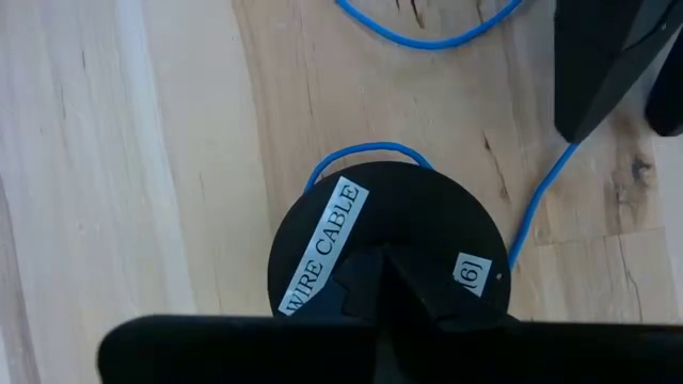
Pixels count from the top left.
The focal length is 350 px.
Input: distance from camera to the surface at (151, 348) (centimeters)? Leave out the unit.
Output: 3.5
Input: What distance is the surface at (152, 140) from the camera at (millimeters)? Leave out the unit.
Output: 136
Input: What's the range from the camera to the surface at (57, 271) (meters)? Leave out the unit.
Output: 0.140
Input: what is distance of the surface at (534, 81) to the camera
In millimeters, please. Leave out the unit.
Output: 124
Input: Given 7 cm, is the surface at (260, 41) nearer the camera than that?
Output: Nope.
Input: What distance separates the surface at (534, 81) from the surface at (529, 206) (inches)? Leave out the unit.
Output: 1.8
